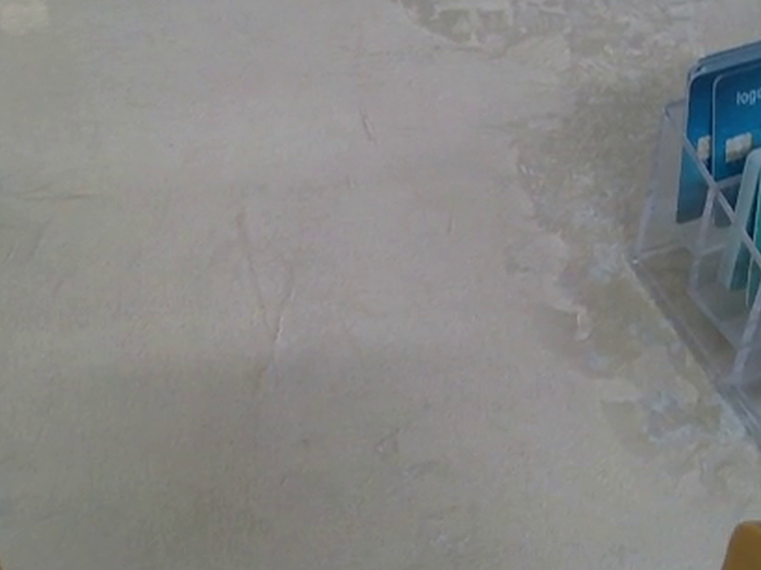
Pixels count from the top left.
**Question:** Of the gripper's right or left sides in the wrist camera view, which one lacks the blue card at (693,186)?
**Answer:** Left

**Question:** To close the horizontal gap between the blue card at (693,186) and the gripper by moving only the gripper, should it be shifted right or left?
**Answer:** Right

